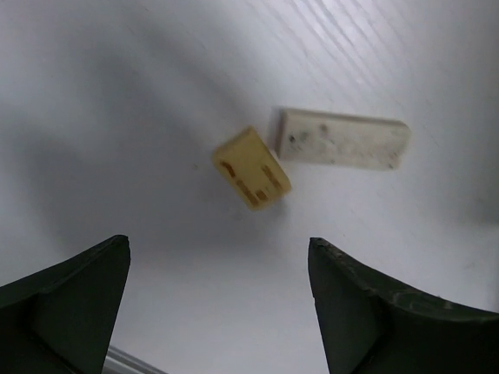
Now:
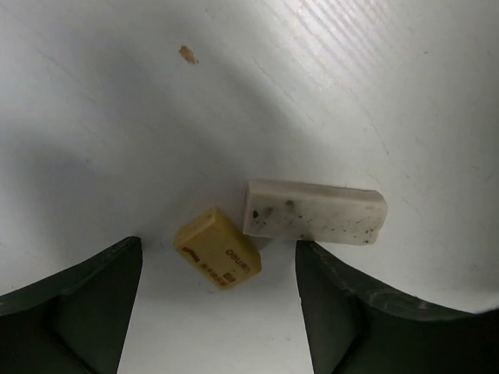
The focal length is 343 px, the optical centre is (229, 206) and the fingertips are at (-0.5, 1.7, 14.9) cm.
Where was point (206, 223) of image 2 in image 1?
[243, 139]
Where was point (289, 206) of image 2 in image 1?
[323, 131]
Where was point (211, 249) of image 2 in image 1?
[247, 165]
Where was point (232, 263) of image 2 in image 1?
[266, 179]
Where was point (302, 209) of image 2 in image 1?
[334, 134]
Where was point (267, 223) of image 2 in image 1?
[302, 149]
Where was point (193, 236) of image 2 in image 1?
[231, 151]
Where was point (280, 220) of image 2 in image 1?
[314, 145]
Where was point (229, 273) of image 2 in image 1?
[262, 191]
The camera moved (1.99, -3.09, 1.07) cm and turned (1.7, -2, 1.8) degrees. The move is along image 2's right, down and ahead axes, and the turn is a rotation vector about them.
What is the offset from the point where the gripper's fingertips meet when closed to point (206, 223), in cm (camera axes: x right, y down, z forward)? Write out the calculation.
In image 1: (243, 139)
Lens distortion: small
With the camera's turn undone = (243, 139) rotated by (-1.7, 2, -1.8) degrees = (253, 149)
Parallax in y = 149 - 223 = -74 px
Pixels from centre = 149 - 206 = -57 px
Depth = (focal length * move down - pixels from centre * move ahead) / parallax = (343 * (-3.09) - (-57) * 1.07) / (-74) = (-1059.87 - (-60.99)) / (-74) = -998.88 / (-74) = 13.5 cm
Right of the camera = (x - centre x) * depth / focal length = (206 - 229) * 13.5 / 343 = -0.9 cm
Down from the camera = (y - centre y) * depth / focal length = (223 - 206) * 13.5 / 343 = 0.7 cm
Offset = (right, down, depth) - fingertips = (-0.9, 0.7, 13.5) - (-0.5, 1.7, 14.9) = (-0.4, -1.0, -1.4) cm
Between the fingers? maybe
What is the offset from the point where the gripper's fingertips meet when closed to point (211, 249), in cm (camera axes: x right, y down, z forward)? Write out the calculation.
In image 1: (247, 165)
Lens distortion: small
With the camera's turn undone = (247, 165) rotated by (-1.7, 2, -1.8) degrees = (258, 174)
Parallax in y = 174 - 249 = -75 px
Pixels from centre = 174 - 206 = -32 px
Depth = (focal length * move down - pixels from centre * move ahead) / parallax = (343 * (-3.09) - (-32) * 1.07) / (-75) = (-1059.87 - (-34.24)) / (-75) = -1025.63 / (-75) = 13.7 cm
Right of the camera = (x - centre x) * depth / focal length = (211 - 229) * 13.7 / 343 = -0.7 cm
Down from the camera = (y - centre y) * depth / focal length = (249 - 206) * 13.7 / 343 = 1.7 cm
Offset = (right, down, depth) - fingertips = (-0.7, 1.7, 13.7) - (-0.5, 1.7, 14.9) = (-0.2, 0.0, -1.2) cm
Between the fingers? yes
